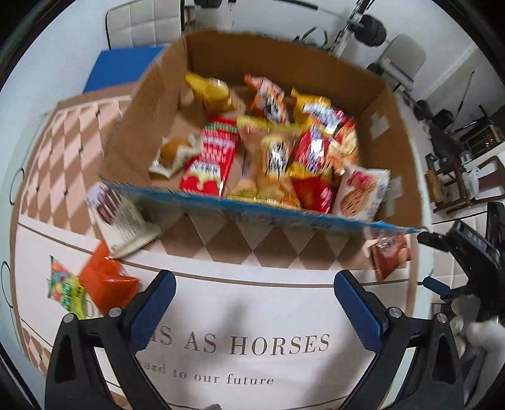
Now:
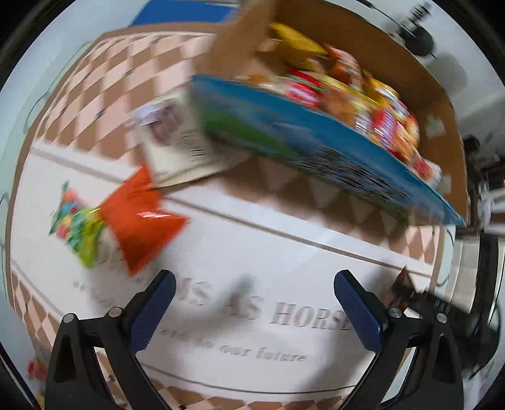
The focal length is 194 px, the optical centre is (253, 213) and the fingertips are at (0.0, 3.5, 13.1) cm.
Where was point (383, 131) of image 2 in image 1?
[308, 157]
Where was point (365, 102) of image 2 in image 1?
[284, 133]
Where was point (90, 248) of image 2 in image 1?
[80, 306]
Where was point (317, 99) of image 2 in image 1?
[236, 143]
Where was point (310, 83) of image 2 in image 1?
[228, 127]
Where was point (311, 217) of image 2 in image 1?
[247, 260]
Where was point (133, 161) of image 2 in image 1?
[95, 236]
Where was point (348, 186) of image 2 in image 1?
[277, 224]
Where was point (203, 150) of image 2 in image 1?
[138, 224]
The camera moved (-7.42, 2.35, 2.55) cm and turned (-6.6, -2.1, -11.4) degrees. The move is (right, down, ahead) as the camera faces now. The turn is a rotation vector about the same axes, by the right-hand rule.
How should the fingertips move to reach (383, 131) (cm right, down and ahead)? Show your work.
Match in image 1: (308, 157)
Lens distortion: too large to triangulate
Depth ≈ 19.5 cm
Right of the camera ≈ 17.0 cm
Down from the camera ≈ -10.8 cm
Offset = (right, down, depth) - fingertips = (17.0, -10.8, 19.5) - (0.0, 3.5, 13.1) = (17.0, -14.3, 6.4) cm
Would the fingertips close on that exact spot? no
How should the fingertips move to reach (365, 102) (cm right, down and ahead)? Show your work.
Match in image 1: (284, 133)
Lens distortion: too large to triangulate
Depth ≈ 18.5 cm
Right of the camera ≈ 14.1 cm
Down from the camera ≈ -14.0 cm
Offset = (right, down, depth) - fingertips = (14.1, -14.0, 18.5) - (0.0, 3.5, 13.1) = (14.1, -17.5, 5.4) cm
Would the fingertips close on that exact spot? no
